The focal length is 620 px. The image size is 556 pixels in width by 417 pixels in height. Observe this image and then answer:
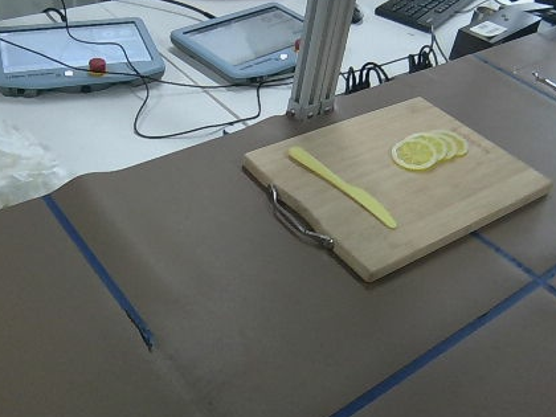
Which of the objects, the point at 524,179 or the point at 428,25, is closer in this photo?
the point at 524,179

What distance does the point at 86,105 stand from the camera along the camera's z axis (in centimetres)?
104.0

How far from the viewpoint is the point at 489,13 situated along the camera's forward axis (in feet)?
4.595

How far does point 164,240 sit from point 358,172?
0.263 meters

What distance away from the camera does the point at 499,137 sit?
0.928 metres

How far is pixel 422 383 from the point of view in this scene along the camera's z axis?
57.1 cm

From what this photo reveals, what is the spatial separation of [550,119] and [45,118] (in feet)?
2.634

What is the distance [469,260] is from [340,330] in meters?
0.196

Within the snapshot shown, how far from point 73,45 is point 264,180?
0.590 m

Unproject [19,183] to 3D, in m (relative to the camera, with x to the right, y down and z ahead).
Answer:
(-0.340, -0.033, 0.790)

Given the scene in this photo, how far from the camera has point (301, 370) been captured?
563 mm

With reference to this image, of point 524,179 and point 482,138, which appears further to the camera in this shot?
point 482,138

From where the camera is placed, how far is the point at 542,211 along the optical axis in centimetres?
80.1

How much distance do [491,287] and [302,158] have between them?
26.7 cm

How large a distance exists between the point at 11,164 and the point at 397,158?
1.687ft

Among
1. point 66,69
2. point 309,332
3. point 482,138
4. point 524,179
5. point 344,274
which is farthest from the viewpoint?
point 66,69

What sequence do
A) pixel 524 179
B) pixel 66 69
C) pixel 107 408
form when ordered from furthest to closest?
pixel 66 69
pixel 524 179
pixel 107 408

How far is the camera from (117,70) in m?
1.077

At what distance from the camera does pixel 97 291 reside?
59.9 cm

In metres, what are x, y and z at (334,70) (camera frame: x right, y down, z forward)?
(0.077, -0.190, 0.859)

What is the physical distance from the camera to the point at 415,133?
0.871 meters

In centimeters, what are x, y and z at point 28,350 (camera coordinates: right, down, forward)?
(-22.4, 12.7, 53.7)

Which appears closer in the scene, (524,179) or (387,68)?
(524,179)
